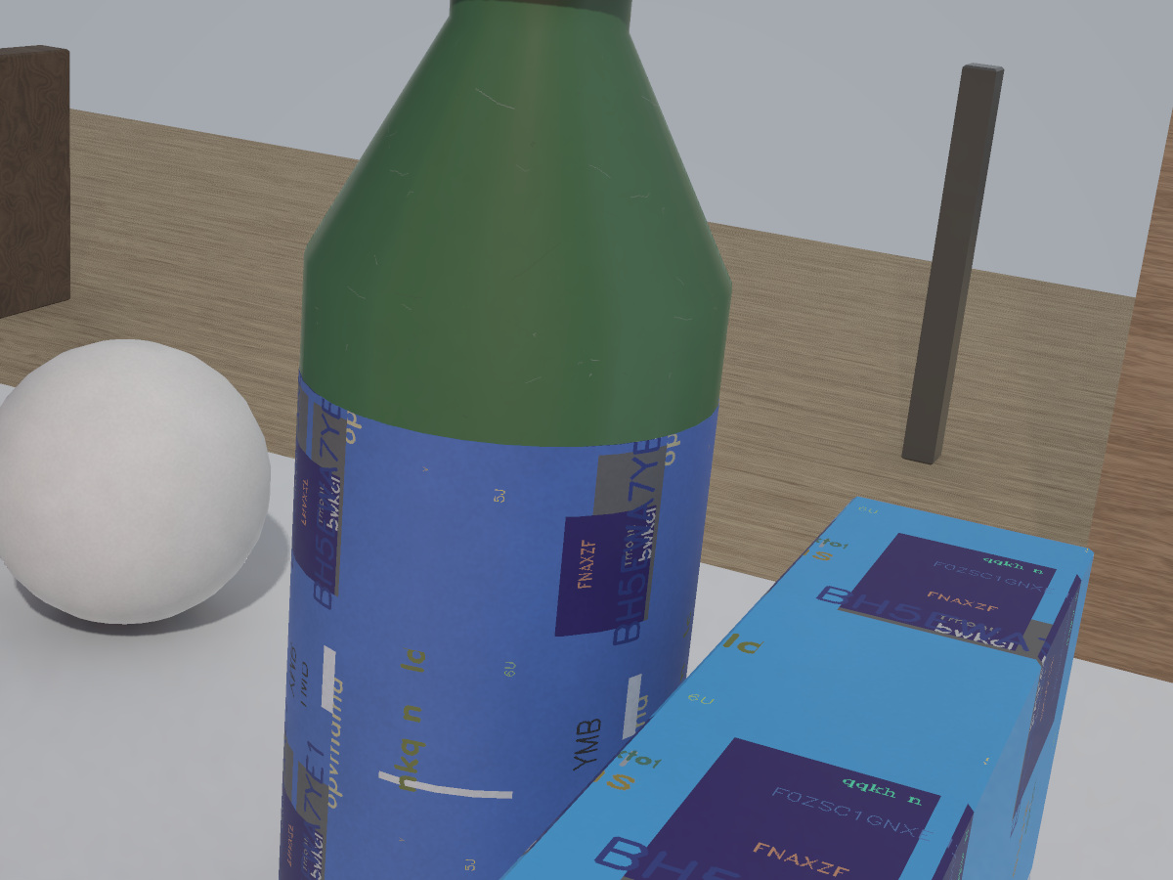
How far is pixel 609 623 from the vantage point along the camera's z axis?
0.828 feet

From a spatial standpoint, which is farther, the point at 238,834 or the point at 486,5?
the point at 238,834

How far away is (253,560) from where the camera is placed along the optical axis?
459 millimetres

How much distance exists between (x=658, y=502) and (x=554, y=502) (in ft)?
0.06

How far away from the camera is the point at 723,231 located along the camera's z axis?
4937 millimetres

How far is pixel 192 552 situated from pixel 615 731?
0.16 m

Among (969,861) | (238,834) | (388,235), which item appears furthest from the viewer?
(238,834)

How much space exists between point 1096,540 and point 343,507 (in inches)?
77.14

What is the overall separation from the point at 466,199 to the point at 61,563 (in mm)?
189

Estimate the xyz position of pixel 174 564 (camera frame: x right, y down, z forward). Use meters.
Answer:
(-0.092, 0.028, 0.390)

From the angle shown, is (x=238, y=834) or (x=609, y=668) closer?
(x=609, y=668)

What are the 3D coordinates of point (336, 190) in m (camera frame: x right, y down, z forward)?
(-0.712, -0.712, 4.993)

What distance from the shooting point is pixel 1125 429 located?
204.9 cm

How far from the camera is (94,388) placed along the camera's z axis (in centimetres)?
38.7

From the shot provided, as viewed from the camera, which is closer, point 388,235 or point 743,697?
point 743,697

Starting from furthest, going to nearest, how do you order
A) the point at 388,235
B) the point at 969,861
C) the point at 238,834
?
1. the point at 238,834
2. the point at 388,235
3. the point at 969,861

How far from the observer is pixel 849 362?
3.73 meters

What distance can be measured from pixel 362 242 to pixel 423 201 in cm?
1.1

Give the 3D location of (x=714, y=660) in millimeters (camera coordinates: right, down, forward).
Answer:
(16, 27, 216)

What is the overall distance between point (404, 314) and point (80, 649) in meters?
0.20

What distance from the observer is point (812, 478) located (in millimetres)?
2994

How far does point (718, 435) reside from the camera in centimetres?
317.2

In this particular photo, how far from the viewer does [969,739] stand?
0.662ft
